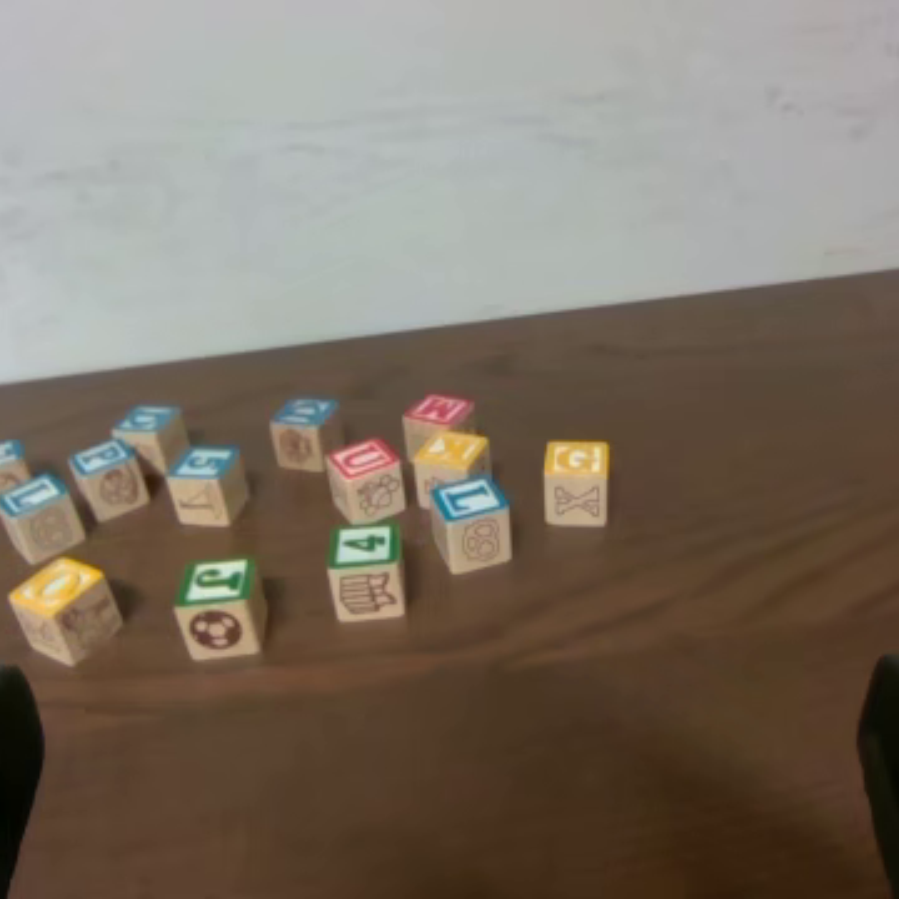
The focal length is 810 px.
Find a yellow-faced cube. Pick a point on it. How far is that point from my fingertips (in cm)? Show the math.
Where the fingertips would meet: pixel (434, 743), depth ≈ 9.5 cm
Yellow-faced cube: pixel (575, 458), depth ≈ 39.5 cm
Ahead = object depth - fingertip depth = 39.5 - 9.5 = 30.0 cm
Right of the fingertips ≈ 6.8 cm
Down from the fingertips ≈ -2.9 cm
Distance = sqrt(ahead^2 + right^2 + down^2) = sqrt(30.0^2 + 6.8^2 + (-2.9)^2) = 30.9 cm
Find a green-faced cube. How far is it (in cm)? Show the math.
Location: (221, 608)
Edges: (215, 563), (226, 657)
Size in the image = sqrt((226 - 215)^2 + (657 - 563)^2) = 95 px
Physical size ≈ 4.0 cm
Depth = focal length * physical size / size in the image = 810 * 4.0 / 95 = 34.1 cm
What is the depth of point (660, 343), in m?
0.569
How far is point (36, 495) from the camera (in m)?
0.410
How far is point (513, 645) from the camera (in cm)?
33.6
